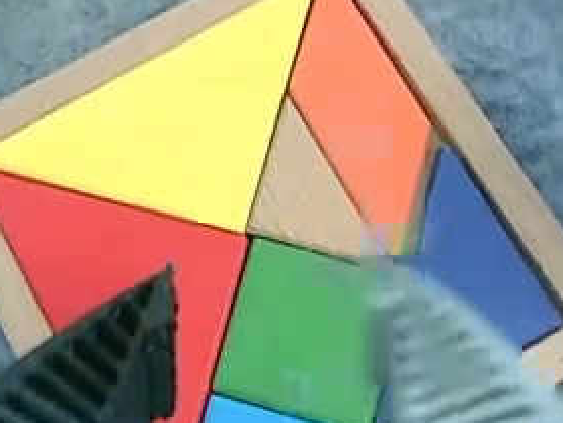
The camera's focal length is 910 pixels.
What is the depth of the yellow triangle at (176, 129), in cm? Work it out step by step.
Actual size ≈ 4.6 cm
Edge pixels: (142, 65), (230, 229)
Size in pixels = √((230 - 142)² + (229 - 65)²) = 186 px
Depth = focal length × actual size / size in pixels = 910 × 4.6 / 186 = 22.5 cm
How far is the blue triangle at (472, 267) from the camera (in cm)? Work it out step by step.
Actual size ≈ 3.7 cm
Edge pixels: (427, 200), (525, 346)
Size in pixels = √((525 - 427)² + (346 - 200)²) = 176 px
Depth = focal length × actual size / size in pixels = 910 × 3.7 / 176 = 19.1 cm
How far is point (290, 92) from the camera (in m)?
0.217
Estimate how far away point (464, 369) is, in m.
0.100
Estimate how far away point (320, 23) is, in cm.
22.1
